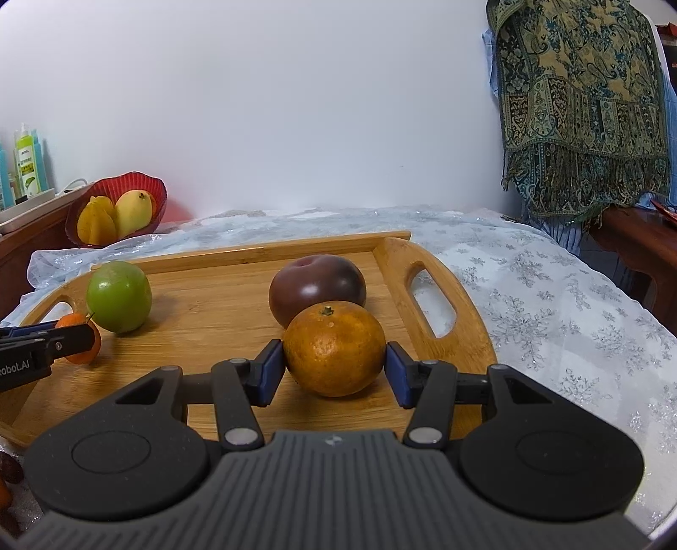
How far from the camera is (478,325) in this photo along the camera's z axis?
16.3 centimetres

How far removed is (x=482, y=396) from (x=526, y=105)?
651mm

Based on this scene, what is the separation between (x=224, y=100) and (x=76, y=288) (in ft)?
1.557

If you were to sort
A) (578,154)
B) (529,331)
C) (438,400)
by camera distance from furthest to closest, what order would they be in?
(578,154) > (529,331) > (438,400)

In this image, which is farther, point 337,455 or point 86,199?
point 86,199

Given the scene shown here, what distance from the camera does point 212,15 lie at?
17.95 inches

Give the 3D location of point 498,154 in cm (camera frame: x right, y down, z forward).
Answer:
(36.6, -26.1, 60.7)

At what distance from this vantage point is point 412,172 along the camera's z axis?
0.629 meters

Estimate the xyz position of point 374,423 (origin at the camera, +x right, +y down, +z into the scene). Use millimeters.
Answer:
(20, 78, 147)

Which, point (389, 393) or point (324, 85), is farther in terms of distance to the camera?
point (324, 85)

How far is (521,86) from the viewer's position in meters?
0.493

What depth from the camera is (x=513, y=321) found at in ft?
0.722

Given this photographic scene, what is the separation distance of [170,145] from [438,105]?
576 mm

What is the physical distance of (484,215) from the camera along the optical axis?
0.519 m

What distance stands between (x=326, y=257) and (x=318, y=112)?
47.1 centimetres

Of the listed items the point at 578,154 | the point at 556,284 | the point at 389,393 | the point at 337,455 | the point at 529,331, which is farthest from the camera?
the point at 578,154

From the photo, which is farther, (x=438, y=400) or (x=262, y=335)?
(x=262, y=335)

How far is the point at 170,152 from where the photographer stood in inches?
23.12

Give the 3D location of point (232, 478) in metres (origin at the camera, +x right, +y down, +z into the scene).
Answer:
(-0.018, 0.036, 0.044)

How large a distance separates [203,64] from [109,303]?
1.834 feet

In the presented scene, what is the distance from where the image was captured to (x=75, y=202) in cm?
46.9

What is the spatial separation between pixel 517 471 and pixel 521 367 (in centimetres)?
16.5

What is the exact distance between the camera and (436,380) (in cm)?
8.4
